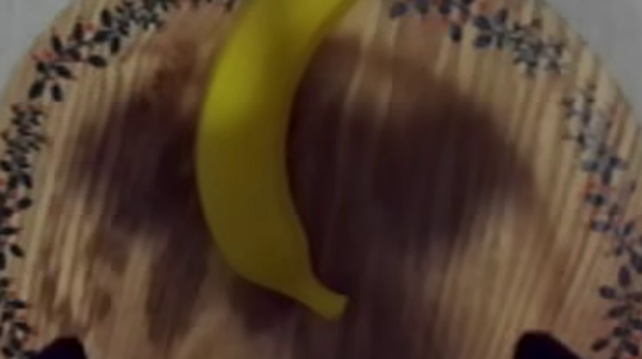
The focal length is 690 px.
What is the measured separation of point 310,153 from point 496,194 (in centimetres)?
7.4

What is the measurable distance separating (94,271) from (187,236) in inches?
1.84

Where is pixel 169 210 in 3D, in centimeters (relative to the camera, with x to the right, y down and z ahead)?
(-6.3, 1.3, 28.0)

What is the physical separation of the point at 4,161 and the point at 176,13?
0.100 meters

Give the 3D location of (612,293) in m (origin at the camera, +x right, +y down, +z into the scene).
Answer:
(0.117, 0.045, 0.253)

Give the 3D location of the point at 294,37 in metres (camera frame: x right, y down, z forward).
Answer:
(-0.009, -0.047, 0.226)

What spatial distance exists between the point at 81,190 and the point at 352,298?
12.3cm

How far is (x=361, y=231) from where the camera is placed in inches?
10.68

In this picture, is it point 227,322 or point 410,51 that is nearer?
point 410,51

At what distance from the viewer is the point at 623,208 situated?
9.74 inches

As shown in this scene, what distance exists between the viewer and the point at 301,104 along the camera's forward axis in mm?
266

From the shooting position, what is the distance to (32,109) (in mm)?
272

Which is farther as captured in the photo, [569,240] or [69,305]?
[69,305]

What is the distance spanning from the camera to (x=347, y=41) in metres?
0.257

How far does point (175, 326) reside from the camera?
0.286 meters

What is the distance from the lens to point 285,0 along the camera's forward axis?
223 millimetres

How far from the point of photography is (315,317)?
279mm

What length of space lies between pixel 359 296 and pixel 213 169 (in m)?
0.082

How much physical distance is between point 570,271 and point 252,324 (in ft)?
0.436

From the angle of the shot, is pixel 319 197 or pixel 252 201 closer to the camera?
pixel 252 201

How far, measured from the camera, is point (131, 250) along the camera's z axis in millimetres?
283
